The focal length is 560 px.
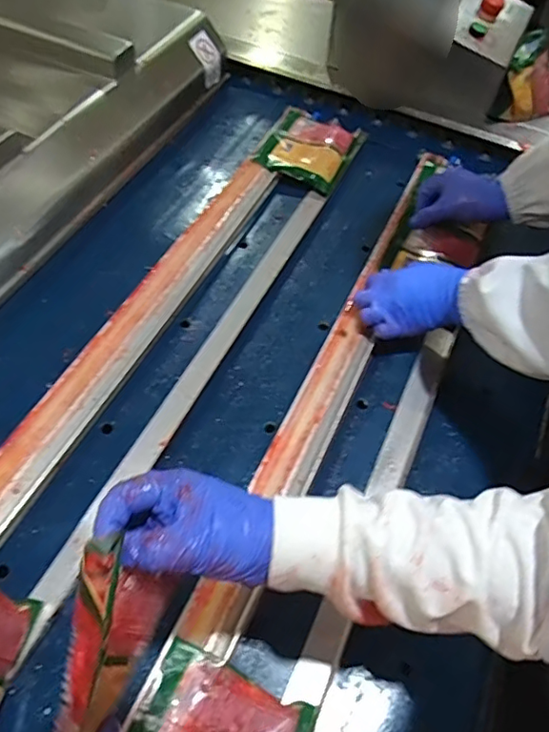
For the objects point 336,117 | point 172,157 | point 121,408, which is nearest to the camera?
point 121,408

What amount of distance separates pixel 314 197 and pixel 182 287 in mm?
263

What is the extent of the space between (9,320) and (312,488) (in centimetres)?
42.4

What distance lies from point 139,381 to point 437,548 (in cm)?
39.2

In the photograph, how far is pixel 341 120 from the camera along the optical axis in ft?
3.223

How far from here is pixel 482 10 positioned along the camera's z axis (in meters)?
0.951

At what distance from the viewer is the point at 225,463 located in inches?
23.43

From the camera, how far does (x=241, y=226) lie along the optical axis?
0.780 m

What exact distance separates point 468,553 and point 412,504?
0.142ft

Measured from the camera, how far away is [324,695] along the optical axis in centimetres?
47.1

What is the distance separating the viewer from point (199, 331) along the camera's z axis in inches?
27.15

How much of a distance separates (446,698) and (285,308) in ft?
1.477

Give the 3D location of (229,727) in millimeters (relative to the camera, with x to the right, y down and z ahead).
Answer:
(-35, 279, 434)

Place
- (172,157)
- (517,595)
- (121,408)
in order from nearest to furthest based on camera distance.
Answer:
(517,595), (121,408), (172,157)

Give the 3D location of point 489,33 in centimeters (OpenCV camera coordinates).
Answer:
(35.1, -54.3, 92.1)

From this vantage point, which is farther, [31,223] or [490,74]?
[490,74]

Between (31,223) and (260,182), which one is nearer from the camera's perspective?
(31,223)

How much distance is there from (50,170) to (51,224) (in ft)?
0.266

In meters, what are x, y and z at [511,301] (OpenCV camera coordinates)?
(0.216, -0.059, 0.514)

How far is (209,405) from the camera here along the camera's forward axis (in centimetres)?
62.9

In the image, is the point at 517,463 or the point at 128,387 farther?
the point at 517,463

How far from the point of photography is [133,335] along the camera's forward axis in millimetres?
644

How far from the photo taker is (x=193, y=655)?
464 millimetres
